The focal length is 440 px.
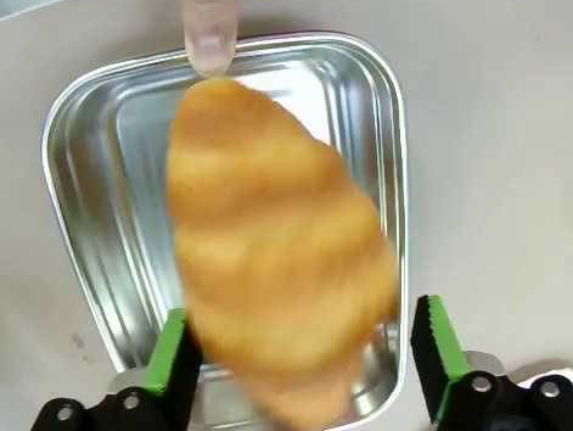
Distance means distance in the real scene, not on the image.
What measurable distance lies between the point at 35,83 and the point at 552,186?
29.2 cm

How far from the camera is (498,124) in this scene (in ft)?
0.719

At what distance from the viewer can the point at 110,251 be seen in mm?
179

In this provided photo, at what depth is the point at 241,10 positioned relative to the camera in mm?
178

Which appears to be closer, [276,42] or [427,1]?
[276,42]

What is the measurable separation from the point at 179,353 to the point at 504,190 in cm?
20.3

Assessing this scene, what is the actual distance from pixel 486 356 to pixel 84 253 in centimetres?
14.2

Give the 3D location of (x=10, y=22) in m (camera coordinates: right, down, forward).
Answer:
(-0.124, -0.086, 0.157)

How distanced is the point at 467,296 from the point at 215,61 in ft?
0.700

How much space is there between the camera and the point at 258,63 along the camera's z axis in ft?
0.563

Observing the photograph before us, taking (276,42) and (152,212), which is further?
(152,212)

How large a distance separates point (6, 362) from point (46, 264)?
83 mm

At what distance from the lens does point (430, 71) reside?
0.659 ft

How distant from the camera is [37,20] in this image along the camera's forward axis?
6.28 inches

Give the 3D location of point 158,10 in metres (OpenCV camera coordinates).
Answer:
(-0.055, -0.089, 0.171)

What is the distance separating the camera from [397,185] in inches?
6.44

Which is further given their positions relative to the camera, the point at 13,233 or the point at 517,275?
the point at 517,275

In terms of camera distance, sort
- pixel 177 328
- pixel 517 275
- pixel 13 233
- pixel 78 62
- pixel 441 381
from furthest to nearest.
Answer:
pixel 517 275 → pixel 13 233 → pixel 78 62 → pixel 177 328 → pixel 441 381

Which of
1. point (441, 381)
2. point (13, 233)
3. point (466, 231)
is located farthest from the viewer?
point (466, 231)

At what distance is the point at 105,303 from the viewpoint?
165mm

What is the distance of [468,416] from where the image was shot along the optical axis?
8.6 centimetres

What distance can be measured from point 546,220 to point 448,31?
0.463 ft

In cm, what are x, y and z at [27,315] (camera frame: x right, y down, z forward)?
(-14.4, 5.7, 21.3)
